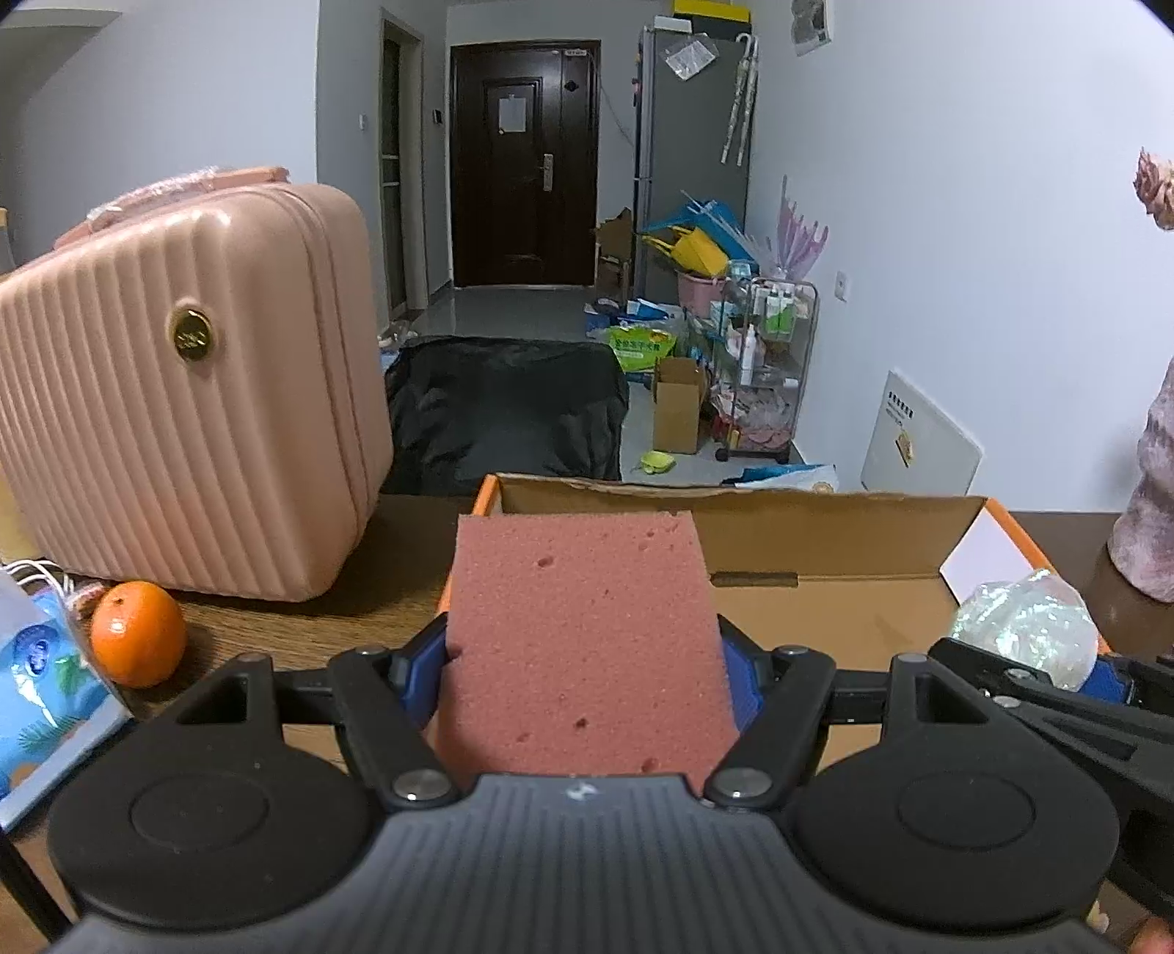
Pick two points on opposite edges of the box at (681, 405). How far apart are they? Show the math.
Actual size ≈ 16.8 cm
Endpoints: (654, 405), (700, 405)
Apparent size = 700 - 654 = 46 px
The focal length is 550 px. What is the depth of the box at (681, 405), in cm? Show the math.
Distance = focal length · actual size / apparent size = 550 · 16.8 / 46 = 200.9 cm
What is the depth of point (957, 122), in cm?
76.6
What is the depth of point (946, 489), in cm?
96.4
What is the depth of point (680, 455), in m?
2.022
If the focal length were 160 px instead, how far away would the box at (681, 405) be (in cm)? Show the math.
Distance = focal length · actual size / apparent size = 160 · 16.8 / 46 = 58.4 cm
